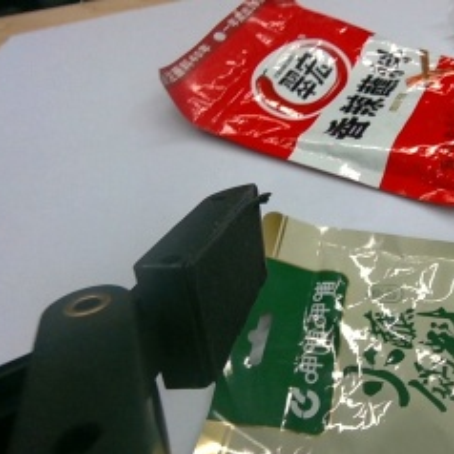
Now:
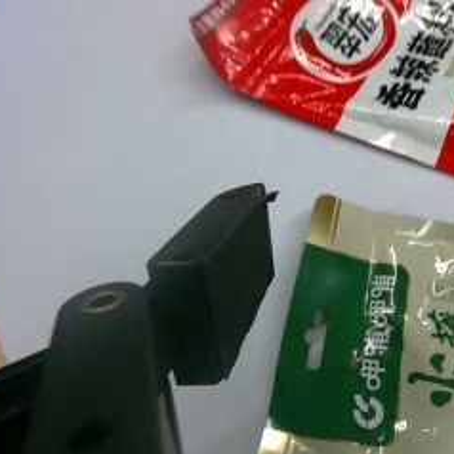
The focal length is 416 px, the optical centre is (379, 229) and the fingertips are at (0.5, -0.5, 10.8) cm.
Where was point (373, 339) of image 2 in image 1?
[313, 338]
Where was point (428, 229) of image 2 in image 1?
[368, 241]
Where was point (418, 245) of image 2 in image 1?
[358, 254]
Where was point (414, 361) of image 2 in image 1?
[350, 356]
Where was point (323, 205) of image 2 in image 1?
[270, 221]
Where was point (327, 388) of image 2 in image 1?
[267, 382]
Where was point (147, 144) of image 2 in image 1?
[118, 176]
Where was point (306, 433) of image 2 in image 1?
[244, 423]
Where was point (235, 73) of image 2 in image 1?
[200, 114]
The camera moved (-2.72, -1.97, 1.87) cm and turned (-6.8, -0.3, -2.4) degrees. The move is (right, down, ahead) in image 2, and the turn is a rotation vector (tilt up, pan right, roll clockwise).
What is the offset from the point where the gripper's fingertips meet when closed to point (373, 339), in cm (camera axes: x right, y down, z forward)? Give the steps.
Match in image 1: (313, 338)
Lens distortion: small
With the camera's turn undone = (313, 338) rotated by (6.8, 0.3, 2.4) degrees = (313, 284)
Parallax in x = 313 − 373 = -60 px
Pixels from centre = 313 − 379 = -66 px
Depth = (focal length × move right − pixels from centre × move ahead) ÷ parallax = (416 × (-2.72) − (-66) × 1.87) ÷ (-60) = (-1131.52 − (-123.42)) ÷ (-60) = -1008.1 ÷ (-60) = 16.8 cm
Right of the camera = (x − centre x) × depth ÷ focal length = (373 − 379) × 16.8 ÷ 416 = -0.2 cm
Down from the camera = (y − centre y) × depth ÷ focal length = (339 − 229) × 16.8 ÷ 416 = 4.4 cm
From the fingertips = (right, down, depth) − fingertips = (-0.2, 4.4, 16.8) − (0.5, -0.5, 10.8) = (-0.7, 4.9, 6.0) cm
Between the fingers? no
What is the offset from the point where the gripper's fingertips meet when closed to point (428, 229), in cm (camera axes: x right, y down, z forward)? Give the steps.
Match in image 1: (368, 241)
Lens distortion: small
With the camera's turn undone = (368, 241) rotated by (6.8, 0.3, 2.4) degrees = (371, 191)
Parallax in x = 371 − 428 = -57 px
Pixels from centre = 371 − 379 = -8 px
Depth = (focal length × move right − pixels from centre × move ahead) ÷ parallax = (416 × (-2.72) − (-8) × 1.87) ÷ (-57) = (-1131.52 − (-14.96)) ÷ (-57) = -1116.56 ÷ (-57) = 19.6 cm
Right of the camera = (x − centre x) × depth ÷ focal length = (428 − 379) × 19.6 ÷ 416 = 2.3 cm
Down from the camera = (y − centre y) × depth ÷ focal length = (229 − 229) × 19.6 ÷ 416 = 0.0 cm
From the fingertips = (right, down, depth) − fingertips = (2.3, 0.0, 19.6) − (0.5, -0.5, 10.8) = (1.8, 0.5, 8.8) cm
Between the fingers? no
